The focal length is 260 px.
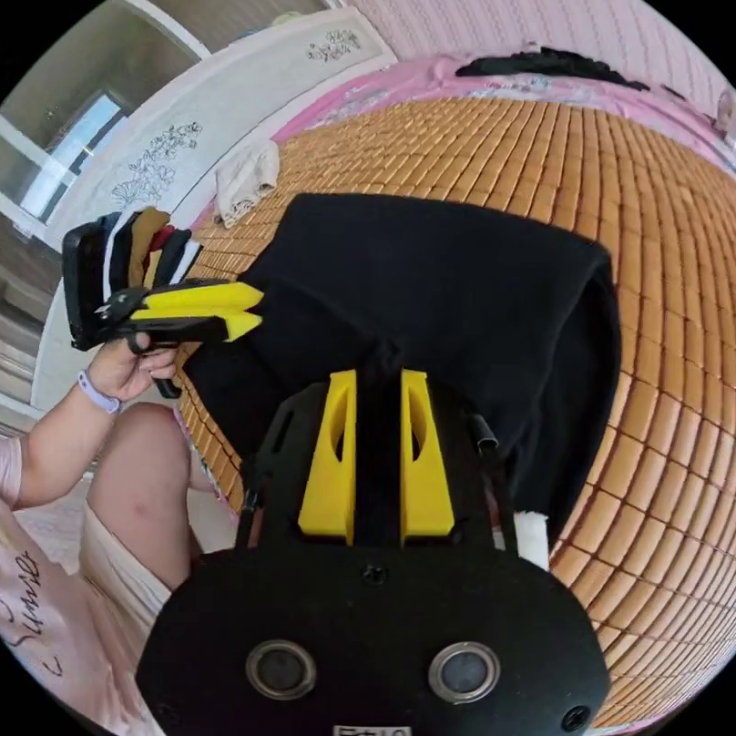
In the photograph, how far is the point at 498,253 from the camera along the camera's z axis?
0.151 m

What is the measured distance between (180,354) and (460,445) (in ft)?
1.416

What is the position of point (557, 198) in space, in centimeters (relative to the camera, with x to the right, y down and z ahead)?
(17.6, -16.2, 16.9)

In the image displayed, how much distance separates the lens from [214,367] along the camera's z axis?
0.264 m

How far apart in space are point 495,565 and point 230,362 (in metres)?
0.277

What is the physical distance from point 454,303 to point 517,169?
20.5 centimetres

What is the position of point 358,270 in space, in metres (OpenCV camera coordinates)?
(-0.008, -0.081, 0.204)

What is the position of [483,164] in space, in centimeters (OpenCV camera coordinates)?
(12.9, -23.3, 22.0)

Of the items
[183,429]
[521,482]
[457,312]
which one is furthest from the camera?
[183,429]

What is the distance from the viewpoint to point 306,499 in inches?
2.51

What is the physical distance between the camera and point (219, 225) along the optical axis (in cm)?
51.9

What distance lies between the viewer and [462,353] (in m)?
0.146

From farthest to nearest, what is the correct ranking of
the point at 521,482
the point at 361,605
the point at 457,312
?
the point at 457,312 → the point at 521,482 → the point at 361,605

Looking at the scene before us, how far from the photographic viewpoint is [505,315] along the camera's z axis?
140mm

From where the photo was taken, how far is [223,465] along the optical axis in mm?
226

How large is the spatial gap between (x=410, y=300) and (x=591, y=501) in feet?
0.571

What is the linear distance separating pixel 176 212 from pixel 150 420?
71.2 centimetres

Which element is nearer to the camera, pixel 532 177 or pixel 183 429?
pixel 532 177

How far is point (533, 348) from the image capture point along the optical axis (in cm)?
12.6

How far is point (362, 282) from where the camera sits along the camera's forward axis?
0.199m

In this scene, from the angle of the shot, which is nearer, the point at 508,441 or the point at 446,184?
the point at 508,441

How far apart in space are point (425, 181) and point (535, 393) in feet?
0.851

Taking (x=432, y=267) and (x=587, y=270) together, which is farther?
(x=432, y=267)
